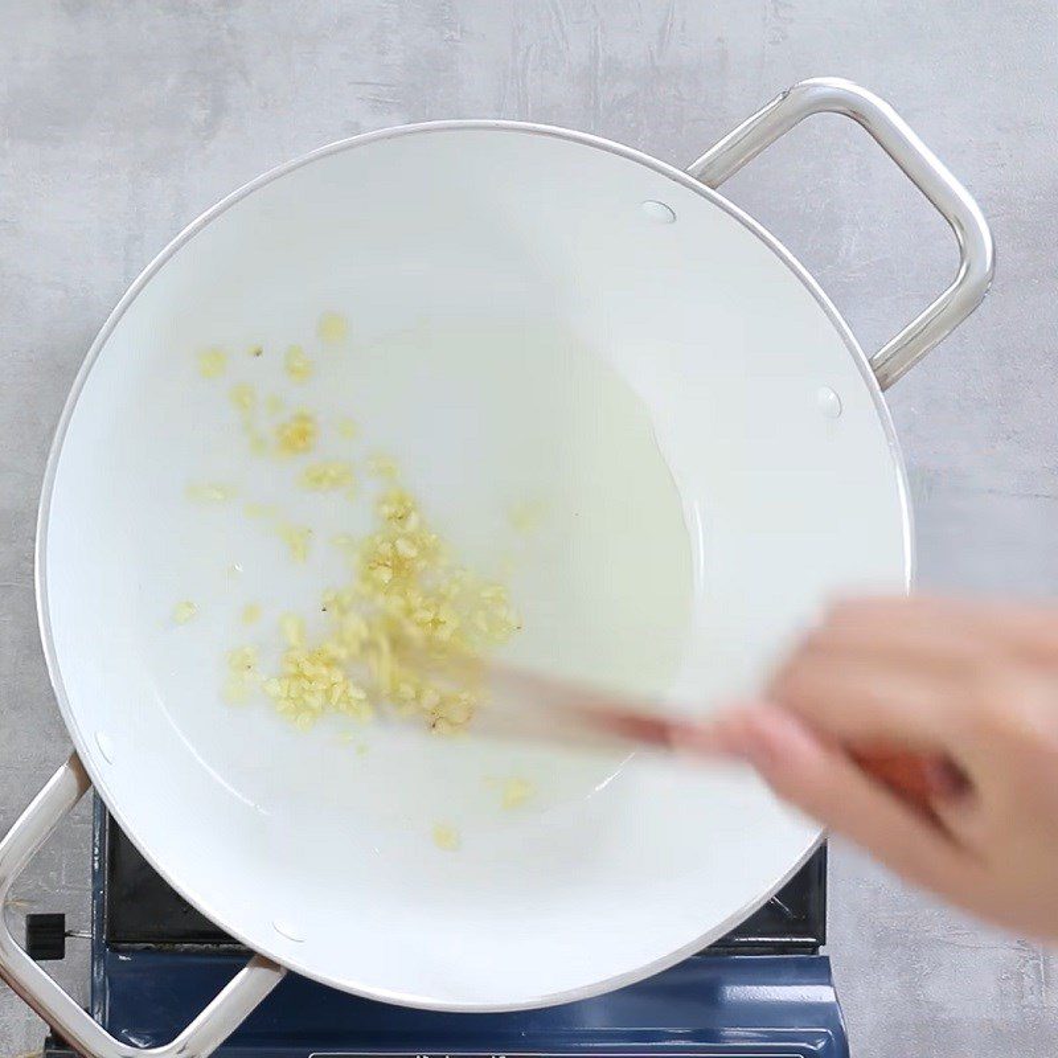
(1) The stainless steel wok handle at 915,172 closer than 11 inches to the lens? (Y/N)
Solution: N
(2) The wok rim closer than 40 inches to the lens? (Y/N)
Solution: Y
(3) The spot at 218,119 closer than 60 inches to the lens? (Y/N)
Solution: Y
